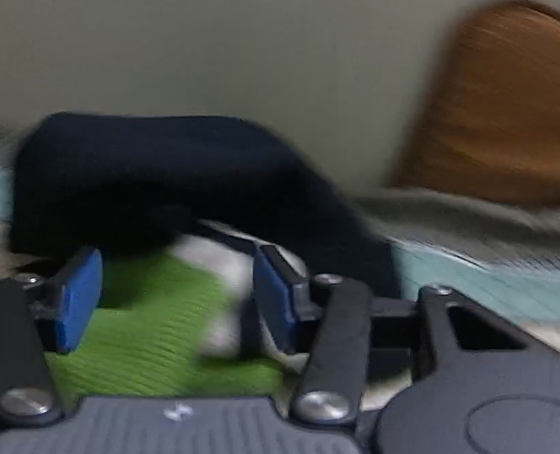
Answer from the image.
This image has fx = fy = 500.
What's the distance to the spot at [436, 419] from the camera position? Approximately 2.4 in.
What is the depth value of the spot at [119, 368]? Approximately 7.8 in.
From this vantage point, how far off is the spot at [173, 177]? Approximately 9.5 in.
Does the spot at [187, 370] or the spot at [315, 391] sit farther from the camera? The spot at [187, 370].
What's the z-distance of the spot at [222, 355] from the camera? Approximately 9.5 in.
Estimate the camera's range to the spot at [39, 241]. Approximately 9.6 in.
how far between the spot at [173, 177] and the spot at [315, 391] Approximately 7.5 in.
